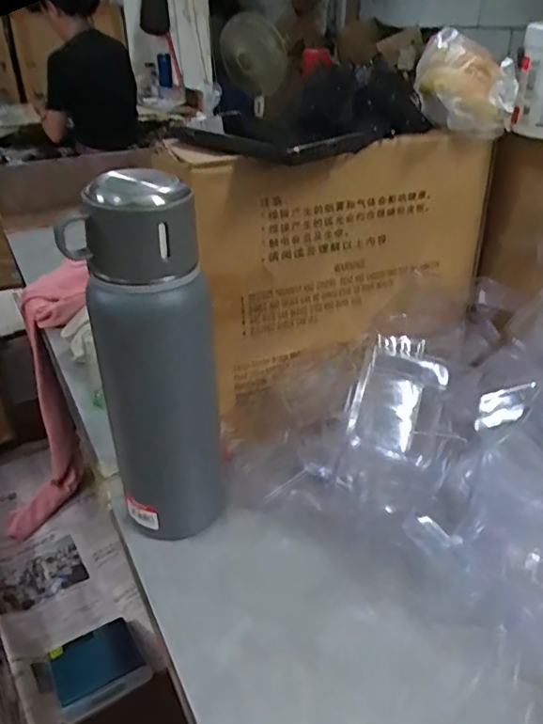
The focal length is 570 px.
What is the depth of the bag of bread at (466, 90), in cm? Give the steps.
Endpoints: (416, 67), (515, 100)
Real span ≈ 8.4 cm
Span in pixels = √((515 − 416)² + (100 − 67)²) = 104 px
Distance from the camera = focal length × real span ÷ span in pixels = 570 × 8.4 ÷ 104 = 46.0 cm
